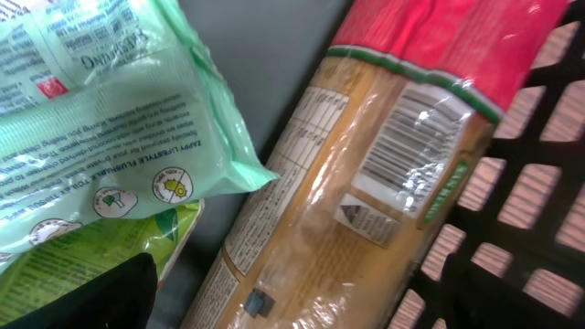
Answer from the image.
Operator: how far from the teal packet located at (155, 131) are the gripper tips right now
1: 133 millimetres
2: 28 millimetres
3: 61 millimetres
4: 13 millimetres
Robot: 3
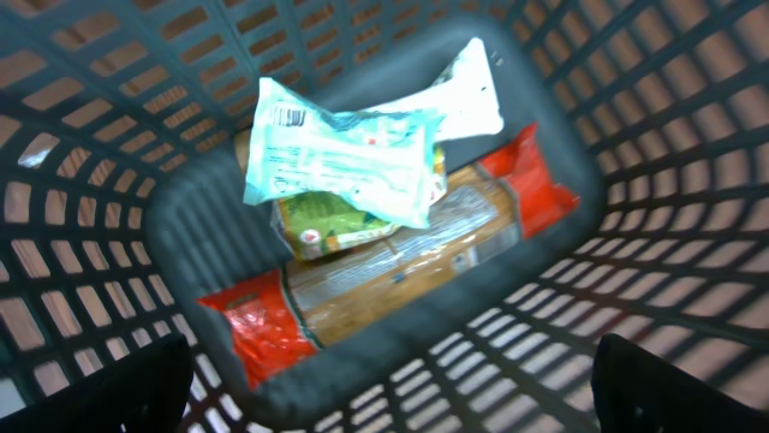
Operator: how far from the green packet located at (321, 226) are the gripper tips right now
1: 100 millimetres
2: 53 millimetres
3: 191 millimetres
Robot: 3
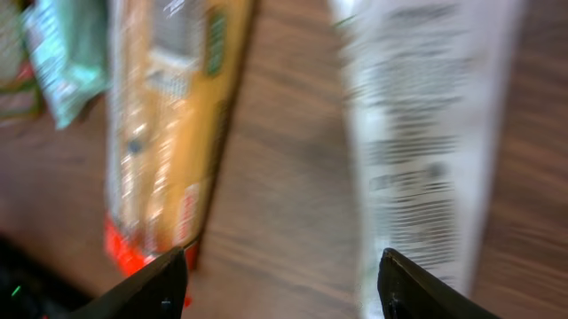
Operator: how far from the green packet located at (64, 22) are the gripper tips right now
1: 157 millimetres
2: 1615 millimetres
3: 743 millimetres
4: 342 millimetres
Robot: 1
